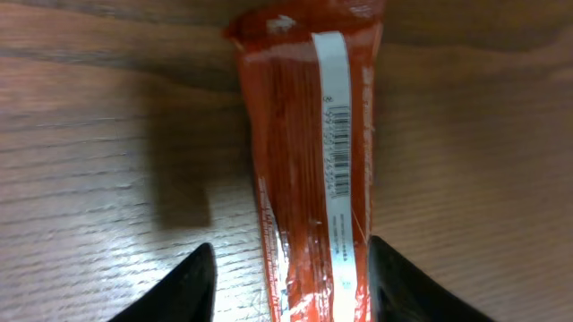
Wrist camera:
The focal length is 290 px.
to point at the orange snack packet at pixel 307,40 how must the gripper move in left right and up down
Answer in m. Number only. Use signs: + is right and down.
(0.007, -0.067)
Would the gripper still be short of the orange snack packet at pixel 307,40 after advancing 0.01 m in the direction it points? Return a boolean.
True
